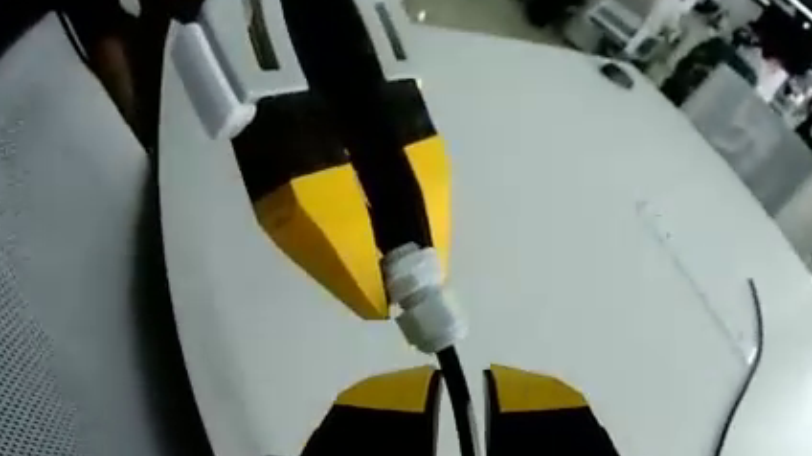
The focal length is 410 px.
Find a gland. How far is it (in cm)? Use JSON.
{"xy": [420, 292], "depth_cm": 11.1}
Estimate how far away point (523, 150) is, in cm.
53.3
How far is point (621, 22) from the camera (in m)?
2.637
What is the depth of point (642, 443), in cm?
27.9
